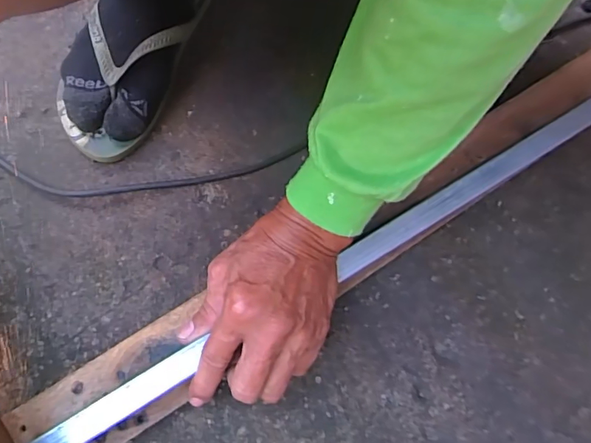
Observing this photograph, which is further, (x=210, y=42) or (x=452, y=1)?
(x=210, y=42)

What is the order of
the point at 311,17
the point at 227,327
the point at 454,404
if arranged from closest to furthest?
the point at 227,327 < the point at 454,404 < the point at 311,17

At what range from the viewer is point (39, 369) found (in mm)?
331

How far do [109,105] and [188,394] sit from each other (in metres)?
0.252

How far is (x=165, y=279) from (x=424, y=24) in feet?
0.898

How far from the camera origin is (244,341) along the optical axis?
30.6cm

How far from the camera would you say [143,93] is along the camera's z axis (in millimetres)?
382

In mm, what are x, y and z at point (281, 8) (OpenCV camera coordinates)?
(-17, -251, 496)

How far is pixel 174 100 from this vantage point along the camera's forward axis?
0.421 m

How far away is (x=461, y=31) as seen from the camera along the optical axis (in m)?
0.212

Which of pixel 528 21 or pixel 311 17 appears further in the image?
pixel 311 17

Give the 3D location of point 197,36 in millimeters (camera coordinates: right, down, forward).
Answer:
(-106, -198, 442)

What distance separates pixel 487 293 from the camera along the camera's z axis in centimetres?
41.4

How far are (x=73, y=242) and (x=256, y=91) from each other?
228 millimetres

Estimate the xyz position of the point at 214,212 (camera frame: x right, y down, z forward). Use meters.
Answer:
(-0.076, -0.008, 0.395)

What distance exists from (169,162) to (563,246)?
1.190 feet

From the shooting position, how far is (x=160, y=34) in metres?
0.375

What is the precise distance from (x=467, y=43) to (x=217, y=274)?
21.5 centimetres

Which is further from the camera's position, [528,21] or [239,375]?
[239,375]

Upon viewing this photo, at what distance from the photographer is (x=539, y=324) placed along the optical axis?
1.354ft

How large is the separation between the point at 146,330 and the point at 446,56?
0.917ft

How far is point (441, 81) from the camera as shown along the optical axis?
0.753 feet

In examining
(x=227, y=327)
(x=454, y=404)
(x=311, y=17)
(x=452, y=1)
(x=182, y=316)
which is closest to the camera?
(x=452, y=1)
